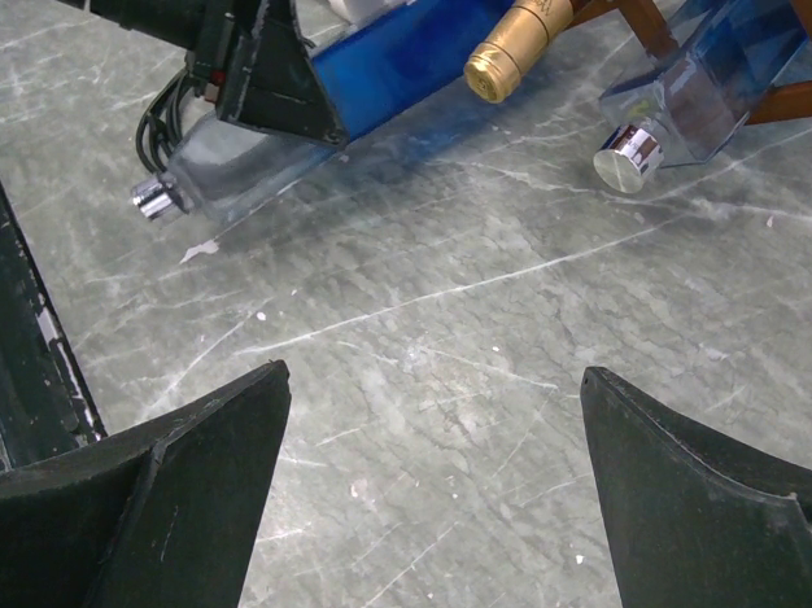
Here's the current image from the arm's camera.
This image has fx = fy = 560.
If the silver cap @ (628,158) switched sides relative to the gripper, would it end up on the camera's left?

Yes.

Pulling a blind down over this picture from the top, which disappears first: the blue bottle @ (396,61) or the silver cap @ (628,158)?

The blue bottle.

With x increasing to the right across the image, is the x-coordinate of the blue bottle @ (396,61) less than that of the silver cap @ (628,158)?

Yes.

